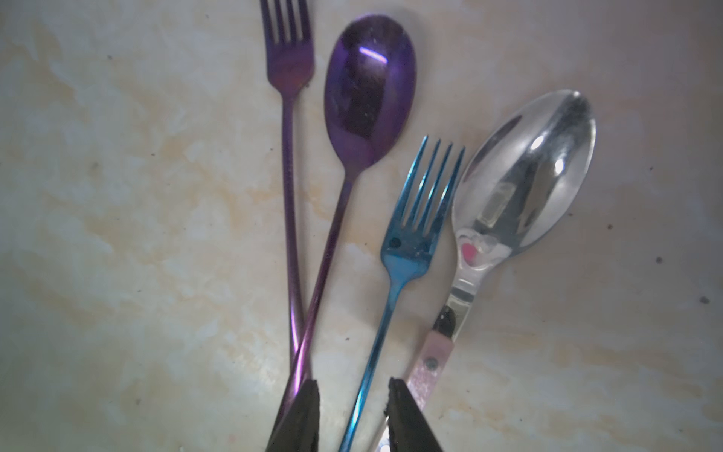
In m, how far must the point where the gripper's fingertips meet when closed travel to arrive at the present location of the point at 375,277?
0.040

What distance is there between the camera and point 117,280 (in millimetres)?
138

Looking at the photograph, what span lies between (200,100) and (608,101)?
178 mm

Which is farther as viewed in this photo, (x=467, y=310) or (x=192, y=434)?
(x=192, y=434)

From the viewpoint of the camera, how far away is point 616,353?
0.107m

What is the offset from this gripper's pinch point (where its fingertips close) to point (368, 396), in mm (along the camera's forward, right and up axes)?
(29, 0, -24)

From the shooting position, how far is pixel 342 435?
126 millimetres

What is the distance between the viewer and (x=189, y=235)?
0.129 metres

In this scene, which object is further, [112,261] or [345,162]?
[112,261]

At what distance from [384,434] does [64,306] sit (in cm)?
19.0

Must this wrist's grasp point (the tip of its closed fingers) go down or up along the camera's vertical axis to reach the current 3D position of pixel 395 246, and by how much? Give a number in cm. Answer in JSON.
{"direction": "up", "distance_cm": 4.4}

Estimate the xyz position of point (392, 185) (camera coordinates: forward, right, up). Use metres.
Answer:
(0.117, 0.016, 0.020)

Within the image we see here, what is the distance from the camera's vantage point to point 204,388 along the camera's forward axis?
136mm

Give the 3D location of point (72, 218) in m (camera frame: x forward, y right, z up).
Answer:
(0.139, -0.157, 0.007)

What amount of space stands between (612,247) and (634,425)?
72 millimetres

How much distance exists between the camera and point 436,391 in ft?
0.385

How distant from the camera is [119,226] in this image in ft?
0.444

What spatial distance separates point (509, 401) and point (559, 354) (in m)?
0.029

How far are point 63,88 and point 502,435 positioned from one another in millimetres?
273

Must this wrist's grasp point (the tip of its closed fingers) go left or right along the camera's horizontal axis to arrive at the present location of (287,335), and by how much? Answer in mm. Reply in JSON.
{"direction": "left", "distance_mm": 39}

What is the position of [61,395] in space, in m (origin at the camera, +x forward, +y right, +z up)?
(0.151, -0.177, -0.091)

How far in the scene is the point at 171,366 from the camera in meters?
0.138

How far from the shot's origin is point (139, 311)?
138mm

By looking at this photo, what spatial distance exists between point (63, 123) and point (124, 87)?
0.139ft

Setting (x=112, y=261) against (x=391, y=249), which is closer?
(x=391, y=249)
